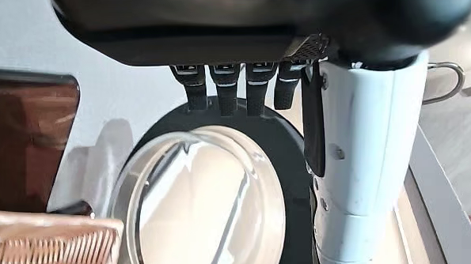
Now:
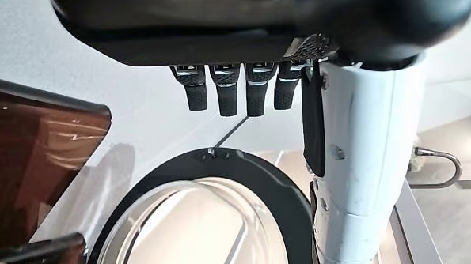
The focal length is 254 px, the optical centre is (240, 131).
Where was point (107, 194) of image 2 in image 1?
[113, 169]
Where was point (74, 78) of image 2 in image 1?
[46, 62]
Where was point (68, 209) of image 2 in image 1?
[79, 188]
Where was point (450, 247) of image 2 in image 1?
[458, 154]
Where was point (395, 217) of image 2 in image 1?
hidden
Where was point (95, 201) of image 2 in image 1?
[103, 177]
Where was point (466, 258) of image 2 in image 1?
out of view
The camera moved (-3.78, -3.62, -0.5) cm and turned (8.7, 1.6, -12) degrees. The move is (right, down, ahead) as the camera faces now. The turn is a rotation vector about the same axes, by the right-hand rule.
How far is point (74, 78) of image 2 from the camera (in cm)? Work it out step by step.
Match in image 1: (46, 62)
Lens distortion: small
Corrected for the turn = (46, 62) rotated by (-8.7, -1.6, 12) degrees = (57, 63)
Disparity in x = 57 − 74 = -17 px
Pixels from centre = 57 − 240 = -183 px
Depth = (focal length × move right − pixels from centre × move ahead) ÷ disparity = (254 × (-3.78) − (-183) × (-0.5)) ÷ (-17) = (-960.12 − 91.5) ÷ (-17) = -1051.62 ÷ (-17) = 61.9 cm
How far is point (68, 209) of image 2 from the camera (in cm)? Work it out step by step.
Match in image 1: (79, 188)
Lens distortion: small
Corrected for the turn = (79, 188) rotated by (-8.7, -1.6, 12) degrees = (50, 193)
Disparity in x = 50 − 68 = -18 px
Pixels from centre = 50 − 240 = -190 px
Depth = (focal length × move right − pixels from centre × move ahead) ÷ disparity = (254 × (-3.78) − (-190) × (-0.5)) ÷ (-18) = (-960.12 − 95) ÷ (-18) = -1055.12 ÷ (-18) = 58.6 cm
